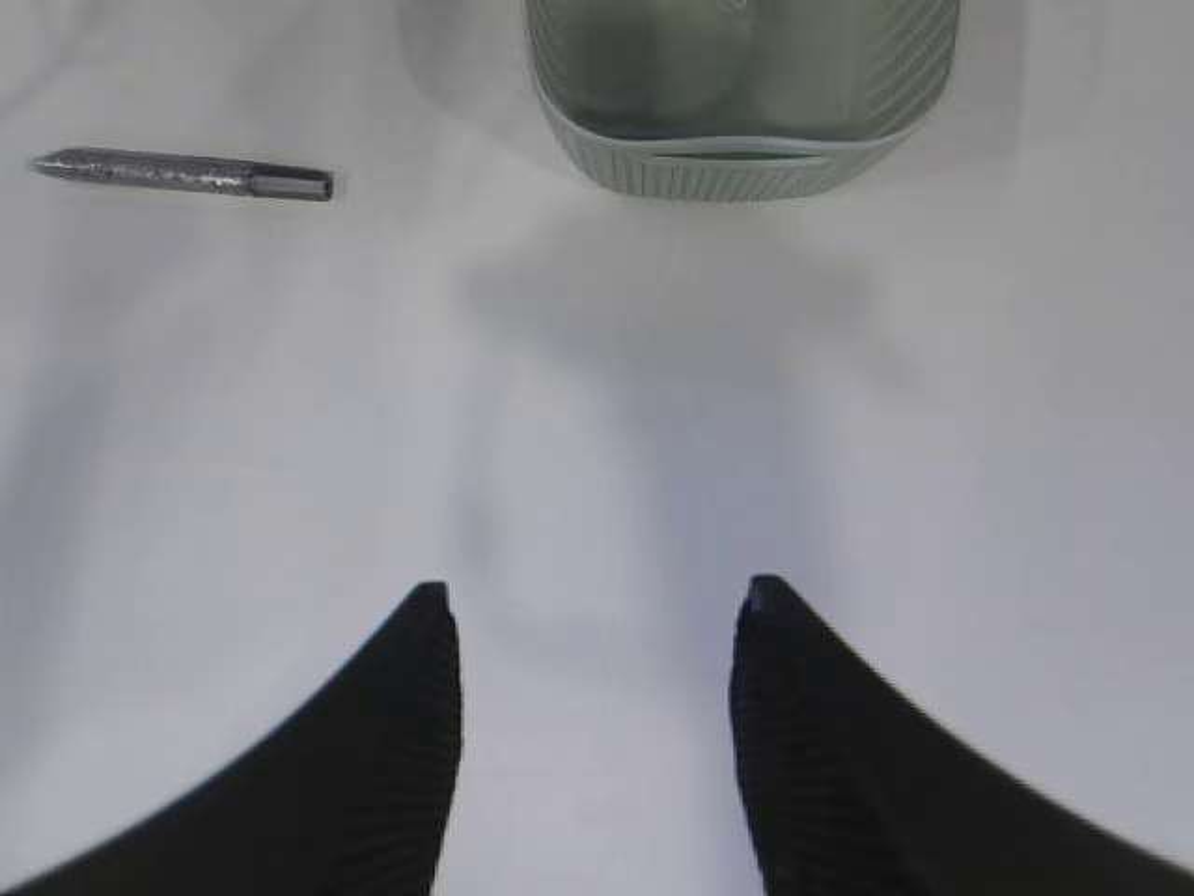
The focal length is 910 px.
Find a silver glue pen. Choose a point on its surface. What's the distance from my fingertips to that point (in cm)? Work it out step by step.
Where the fingertips would meet: at (591, 603), depth ~ 12.1 cm
Silver glue pen: at (81, 163), depth ~ 40.3 cm
Forward = object depth - fingertip depth = 40.3 - 12.1 = 28.2 cm
Right of the fingertips ~ -22.5 cm
Down from the fingertips ~ -13.4 cm
Distance = sqrt(forward**2 + right**2 + down**2) = sqrt(28.2**2 + (-22.5)**2 + (-13.4)**2) = 38.5 cm
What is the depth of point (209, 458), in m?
0.395
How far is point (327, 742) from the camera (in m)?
0.080
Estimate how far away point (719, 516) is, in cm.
38.8
